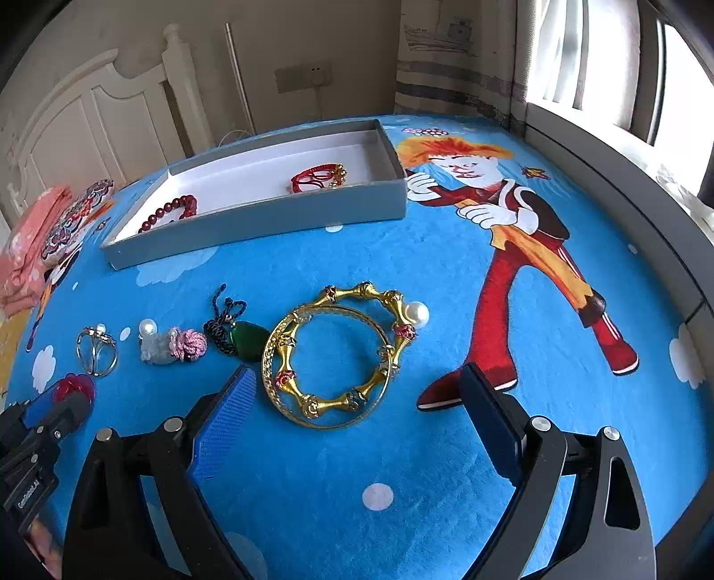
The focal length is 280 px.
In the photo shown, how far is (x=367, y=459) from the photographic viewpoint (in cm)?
10.0

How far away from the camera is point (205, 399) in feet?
0.27

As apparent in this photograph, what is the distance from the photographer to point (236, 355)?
13.6 cm

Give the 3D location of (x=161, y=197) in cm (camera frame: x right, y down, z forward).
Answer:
(-25.7, -12.7, 27.4)

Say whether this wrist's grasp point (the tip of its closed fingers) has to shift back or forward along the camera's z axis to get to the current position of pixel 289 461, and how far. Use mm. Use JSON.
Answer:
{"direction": "back", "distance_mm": 28}

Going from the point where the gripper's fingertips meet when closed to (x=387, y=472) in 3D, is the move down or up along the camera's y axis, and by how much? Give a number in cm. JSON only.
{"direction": "down", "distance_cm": 3.7}

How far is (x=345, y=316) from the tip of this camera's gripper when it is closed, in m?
0.03

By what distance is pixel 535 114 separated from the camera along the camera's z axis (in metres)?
0.27

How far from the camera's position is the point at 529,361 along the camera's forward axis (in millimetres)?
119

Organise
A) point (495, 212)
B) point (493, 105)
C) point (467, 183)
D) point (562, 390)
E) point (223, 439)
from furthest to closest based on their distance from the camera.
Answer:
point (493, 105)
point (467, 183)
point (495, 212)
point (562, 390)
point (223, 439)

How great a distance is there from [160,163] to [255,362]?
3.450ft

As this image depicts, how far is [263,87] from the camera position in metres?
0.66

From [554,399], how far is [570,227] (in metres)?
0.16

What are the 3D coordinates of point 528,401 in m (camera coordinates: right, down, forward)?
(0.081, 0.050, 0.106)

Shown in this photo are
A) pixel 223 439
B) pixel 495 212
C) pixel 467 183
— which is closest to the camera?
pixel 223 439

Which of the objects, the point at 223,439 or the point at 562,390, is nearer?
the point at 223,439

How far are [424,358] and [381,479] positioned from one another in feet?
0.20

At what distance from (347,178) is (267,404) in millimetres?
202

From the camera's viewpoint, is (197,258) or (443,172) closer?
(197,258)

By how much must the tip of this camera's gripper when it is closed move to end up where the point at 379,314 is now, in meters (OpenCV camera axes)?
(0.010, -0.026, 0.016)

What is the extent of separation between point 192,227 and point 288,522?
0.660ft

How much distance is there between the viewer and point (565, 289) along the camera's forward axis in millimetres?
143

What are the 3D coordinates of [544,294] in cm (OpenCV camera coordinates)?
(11.5, 0.0, 14.3)

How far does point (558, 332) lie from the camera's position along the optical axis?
126 mm

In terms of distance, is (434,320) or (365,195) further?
(365,195)

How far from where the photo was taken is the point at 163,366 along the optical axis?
5.26 inches

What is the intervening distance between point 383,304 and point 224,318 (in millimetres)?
91
